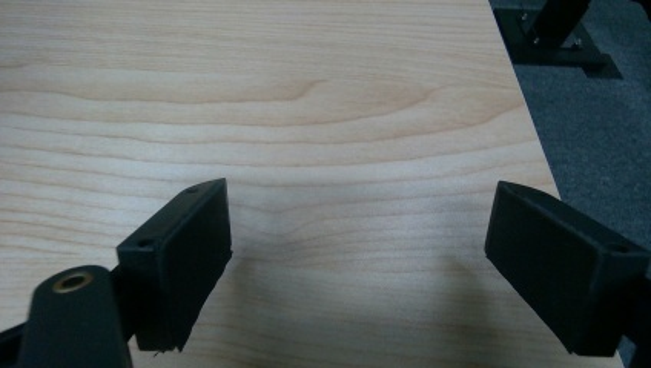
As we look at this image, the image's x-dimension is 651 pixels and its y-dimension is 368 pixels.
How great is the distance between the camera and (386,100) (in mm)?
145

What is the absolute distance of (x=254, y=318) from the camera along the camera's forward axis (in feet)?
0.321

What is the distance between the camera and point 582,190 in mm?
858

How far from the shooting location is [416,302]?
10.1 centimetres

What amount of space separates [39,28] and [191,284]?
177mm

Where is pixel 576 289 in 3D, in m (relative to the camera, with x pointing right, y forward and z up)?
(0.050, 0.066, -0.021)

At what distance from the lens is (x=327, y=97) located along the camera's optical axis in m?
0.145

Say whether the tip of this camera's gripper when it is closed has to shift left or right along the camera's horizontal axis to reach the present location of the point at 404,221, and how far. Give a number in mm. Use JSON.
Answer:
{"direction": "right", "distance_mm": 18}

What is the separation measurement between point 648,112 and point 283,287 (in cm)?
136.0

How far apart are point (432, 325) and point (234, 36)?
0.154 metres

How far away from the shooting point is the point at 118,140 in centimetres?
13.0

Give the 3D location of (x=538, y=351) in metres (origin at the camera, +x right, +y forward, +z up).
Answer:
(0.061, 0.095, -0.048)

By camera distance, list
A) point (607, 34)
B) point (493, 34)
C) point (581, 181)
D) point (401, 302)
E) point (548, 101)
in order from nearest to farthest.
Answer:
point (401, 302), point (493, 34), point (581, 181), point (548, 101), point (607, 34)

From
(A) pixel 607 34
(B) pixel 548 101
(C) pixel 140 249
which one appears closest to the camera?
(C) pixel 140 249

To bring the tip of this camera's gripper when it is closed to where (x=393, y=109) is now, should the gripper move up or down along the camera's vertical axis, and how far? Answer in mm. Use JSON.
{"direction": "up", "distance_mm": 38}

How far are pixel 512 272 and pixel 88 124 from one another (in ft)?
0.519

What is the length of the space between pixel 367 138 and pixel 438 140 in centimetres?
2.8

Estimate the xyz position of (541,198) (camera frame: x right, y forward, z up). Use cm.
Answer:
(5.2, 8.0, -0.4)

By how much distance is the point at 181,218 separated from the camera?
70 mm

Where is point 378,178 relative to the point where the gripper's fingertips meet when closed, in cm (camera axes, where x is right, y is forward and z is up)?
(1.1, 1.1, 0.8)

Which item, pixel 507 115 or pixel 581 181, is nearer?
pixel 507 115

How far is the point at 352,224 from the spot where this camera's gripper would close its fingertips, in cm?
0.8

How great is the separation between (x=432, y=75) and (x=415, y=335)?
11.2 cm

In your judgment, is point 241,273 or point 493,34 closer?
point 241,273

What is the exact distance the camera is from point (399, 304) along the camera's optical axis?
101 millimetres

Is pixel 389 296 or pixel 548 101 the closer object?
pixel 389 296

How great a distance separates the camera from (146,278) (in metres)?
0.062
